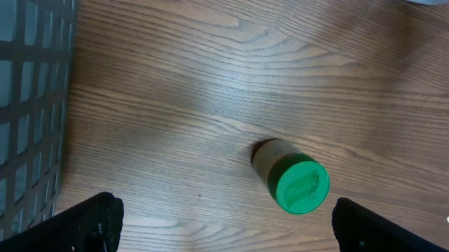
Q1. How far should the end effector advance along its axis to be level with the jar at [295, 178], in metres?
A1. Around 0.126 metres

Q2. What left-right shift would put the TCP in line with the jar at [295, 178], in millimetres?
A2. Right 76 millimetres

